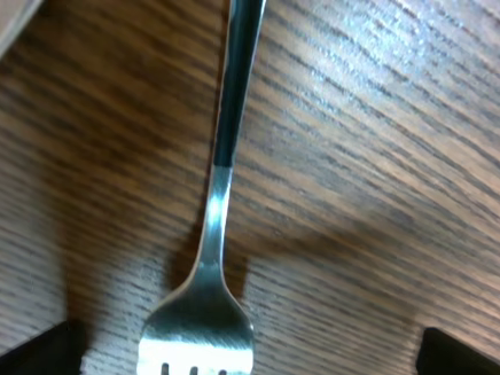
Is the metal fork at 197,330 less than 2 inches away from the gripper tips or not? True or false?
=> true
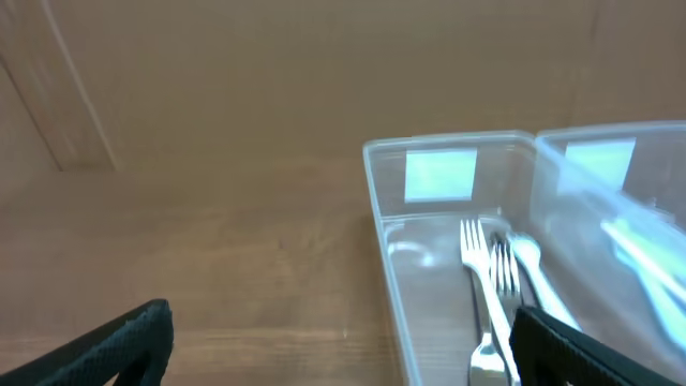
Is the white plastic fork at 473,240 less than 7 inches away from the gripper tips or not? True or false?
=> false
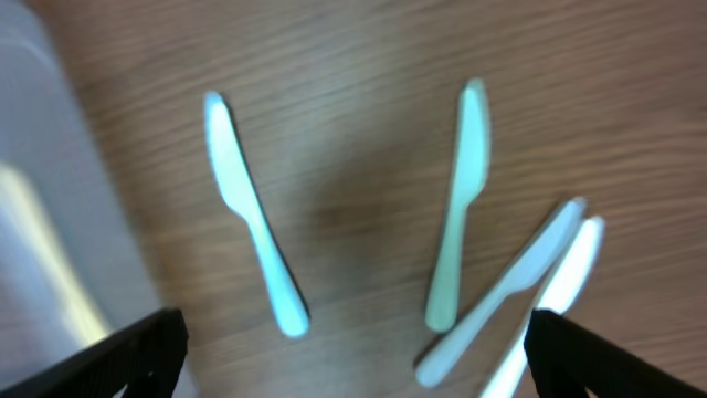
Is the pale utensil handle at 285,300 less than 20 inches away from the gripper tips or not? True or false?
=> true
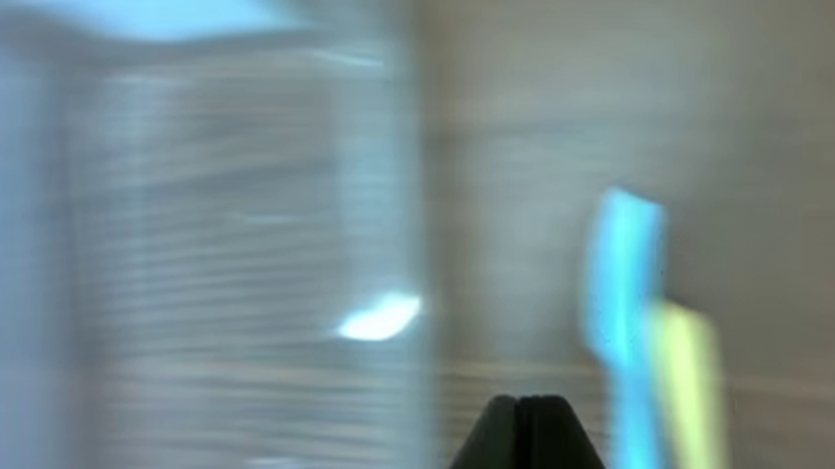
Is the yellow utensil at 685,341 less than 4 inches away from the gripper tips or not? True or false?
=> false
